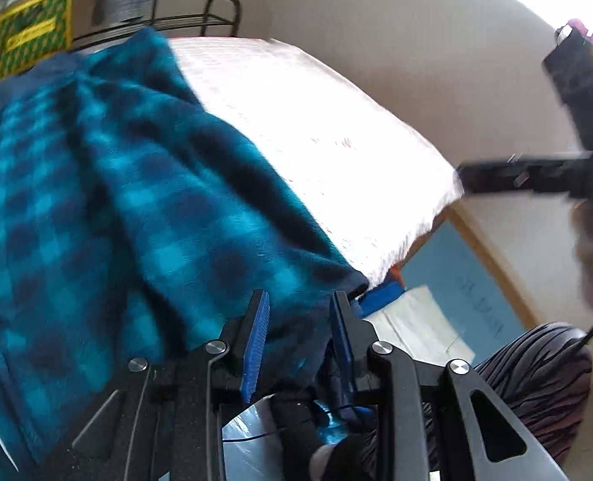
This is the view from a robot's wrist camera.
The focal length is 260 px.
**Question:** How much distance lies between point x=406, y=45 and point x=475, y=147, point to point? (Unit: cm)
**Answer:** Looks like 49.7 cm.

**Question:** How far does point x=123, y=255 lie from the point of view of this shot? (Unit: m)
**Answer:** Estimated at 0.139 m.

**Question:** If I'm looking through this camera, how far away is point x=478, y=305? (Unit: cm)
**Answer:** 78.3 cm.

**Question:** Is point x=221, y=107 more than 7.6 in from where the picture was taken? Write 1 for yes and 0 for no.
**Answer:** 1

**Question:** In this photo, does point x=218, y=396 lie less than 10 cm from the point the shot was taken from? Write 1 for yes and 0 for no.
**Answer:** 1

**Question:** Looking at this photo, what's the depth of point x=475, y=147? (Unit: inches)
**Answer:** Somewhere near 30.1 in.

